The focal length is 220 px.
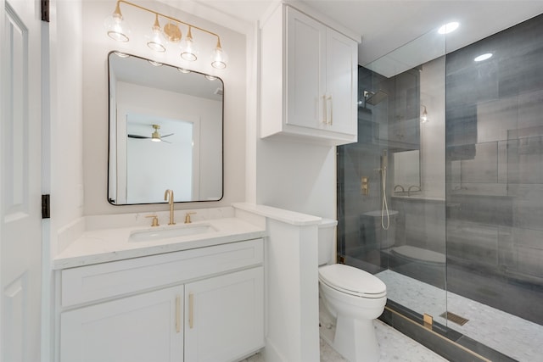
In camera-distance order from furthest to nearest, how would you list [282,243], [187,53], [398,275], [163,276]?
[398,275], [187,53], [282,243], [163,276]

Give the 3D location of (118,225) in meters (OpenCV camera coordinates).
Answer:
(-0.99, 0.29, 1.41)

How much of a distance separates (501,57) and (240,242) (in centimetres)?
255

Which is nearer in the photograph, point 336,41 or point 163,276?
point 163,276

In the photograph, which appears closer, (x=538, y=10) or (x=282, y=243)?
(x=282, y=243)

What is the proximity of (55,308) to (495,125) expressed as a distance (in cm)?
309

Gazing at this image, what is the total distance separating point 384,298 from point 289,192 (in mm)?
974

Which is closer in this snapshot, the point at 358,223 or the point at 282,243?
the point at 282,243

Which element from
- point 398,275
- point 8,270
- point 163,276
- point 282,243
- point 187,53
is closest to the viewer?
point 8,270

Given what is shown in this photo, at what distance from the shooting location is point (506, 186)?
70.3 inches

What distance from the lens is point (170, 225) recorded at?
149cm

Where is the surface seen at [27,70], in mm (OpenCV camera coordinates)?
(-865, -391, 771)

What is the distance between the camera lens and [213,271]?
1.21m

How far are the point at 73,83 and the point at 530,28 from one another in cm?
314

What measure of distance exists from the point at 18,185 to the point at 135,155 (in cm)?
77

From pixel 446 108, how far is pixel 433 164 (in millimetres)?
542

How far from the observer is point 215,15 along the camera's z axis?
166cm

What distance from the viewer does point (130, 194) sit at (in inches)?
57.6

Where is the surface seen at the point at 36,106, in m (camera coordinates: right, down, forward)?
(-0.90, -0.29, 0.83)

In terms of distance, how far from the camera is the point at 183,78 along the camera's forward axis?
5.28 ft

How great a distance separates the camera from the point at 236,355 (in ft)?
4.20

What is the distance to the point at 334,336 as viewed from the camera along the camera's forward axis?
1553mm

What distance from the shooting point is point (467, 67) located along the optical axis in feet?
6.40
